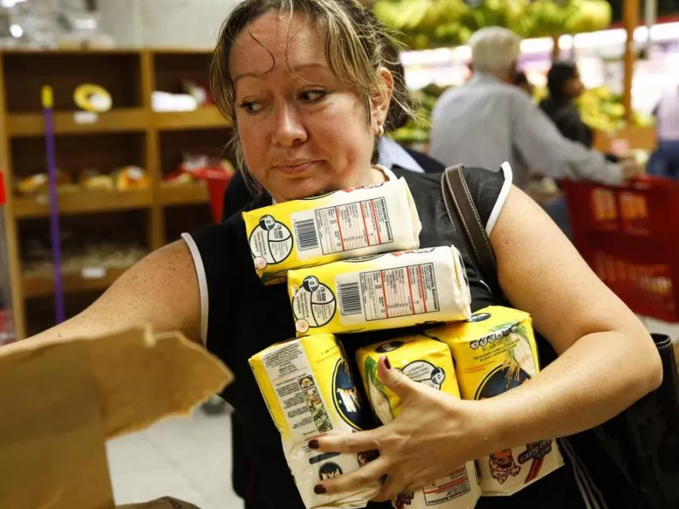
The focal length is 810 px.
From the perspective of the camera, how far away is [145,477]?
3340 millimetres

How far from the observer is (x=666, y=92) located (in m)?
7.76

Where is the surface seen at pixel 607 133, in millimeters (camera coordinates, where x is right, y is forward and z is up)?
(1766, 5334, 801)

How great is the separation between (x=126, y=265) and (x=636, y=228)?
10.2ft

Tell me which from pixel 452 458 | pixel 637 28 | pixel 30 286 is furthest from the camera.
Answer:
pixel 637 28

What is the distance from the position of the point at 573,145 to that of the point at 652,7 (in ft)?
6.88

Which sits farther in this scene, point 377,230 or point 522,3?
point 522,3

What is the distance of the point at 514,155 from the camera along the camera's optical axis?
12.8 ft

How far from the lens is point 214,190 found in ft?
10.5

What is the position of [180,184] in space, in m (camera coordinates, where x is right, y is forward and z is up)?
(-1.07, 5.48, 0.47)

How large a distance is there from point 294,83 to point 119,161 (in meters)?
4.86

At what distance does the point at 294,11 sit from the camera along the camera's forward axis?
118cm

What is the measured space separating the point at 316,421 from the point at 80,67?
5127 mm

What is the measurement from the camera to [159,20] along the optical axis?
20.3 ft

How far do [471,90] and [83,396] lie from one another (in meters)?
3.54

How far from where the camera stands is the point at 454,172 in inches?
50.8

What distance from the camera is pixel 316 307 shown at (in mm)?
1040

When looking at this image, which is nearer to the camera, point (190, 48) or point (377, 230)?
point (377, 230)

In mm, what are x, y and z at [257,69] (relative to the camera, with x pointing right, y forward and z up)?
(-117, 1160, 264)

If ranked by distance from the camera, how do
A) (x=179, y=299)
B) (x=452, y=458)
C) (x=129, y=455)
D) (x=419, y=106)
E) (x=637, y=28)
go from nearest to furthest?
(x=452, y=458) < (x=179, y=299) < (x=419, y=106) < (x=129, y=455) < (x=637, y=28)

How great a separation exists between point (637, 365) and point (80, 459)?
0.75m

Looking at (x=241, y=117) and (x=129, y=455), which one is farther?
(x=129, y=455)

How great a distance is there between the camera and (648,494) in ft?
3.89
